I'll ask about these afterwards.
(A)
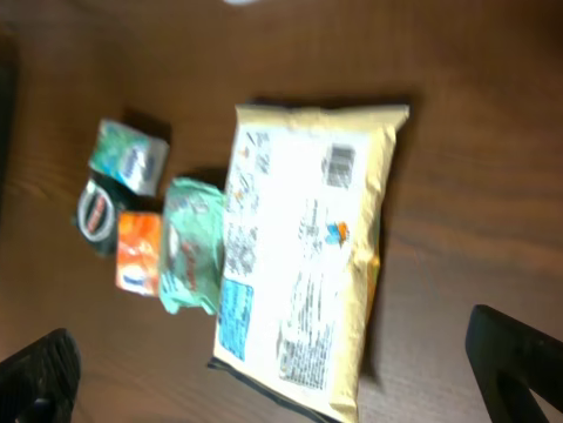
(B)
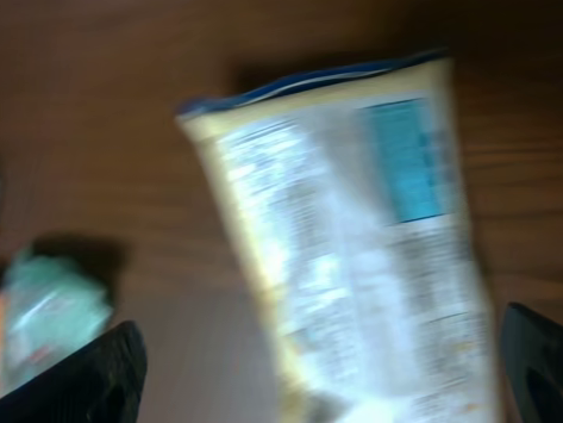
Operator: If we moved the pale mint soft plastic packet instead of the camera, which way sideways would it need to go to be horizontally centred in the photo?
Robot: Right.
